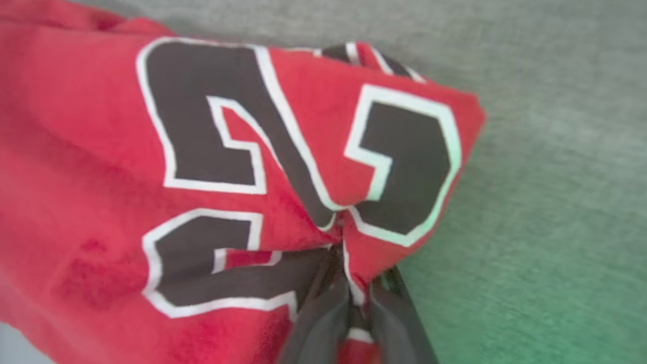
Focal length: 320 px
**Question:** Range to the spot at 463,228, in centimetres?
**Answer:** 8.4 cm.

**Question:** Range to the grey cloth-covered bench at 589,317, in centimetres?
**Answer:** 7.3 cm.

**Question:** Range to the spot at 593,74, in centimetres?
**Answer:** 7.1 cm.

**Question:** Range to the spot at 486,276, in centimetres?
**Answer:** 8.2 cm.

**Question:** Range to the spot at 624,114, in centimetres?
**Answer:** 6.9 cm.

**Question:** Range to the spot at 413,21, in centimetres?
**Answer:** 8.7 cm.

